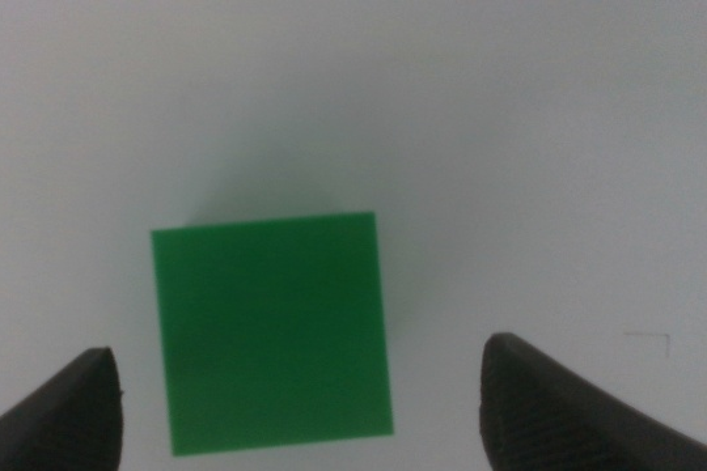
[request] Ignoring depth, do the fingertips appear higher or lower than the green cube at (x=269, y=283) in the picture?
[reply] In the picture, the fingertips appear lower than the green cube at (x=269, y=283).
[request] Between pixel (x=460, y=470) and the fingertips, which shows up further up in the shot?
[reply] The fingertips are further up in the shot.
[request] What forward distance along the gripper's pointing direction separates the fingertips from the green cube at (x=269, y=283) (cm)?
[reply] Still 3.8 cm.
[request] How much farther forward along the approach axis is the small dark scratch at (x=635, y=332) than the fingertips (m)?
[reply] 0.065 m from the fingertips.
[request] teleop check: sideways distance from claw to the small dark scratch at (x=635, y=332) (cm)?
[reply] Something like 10.6 cm to the right.
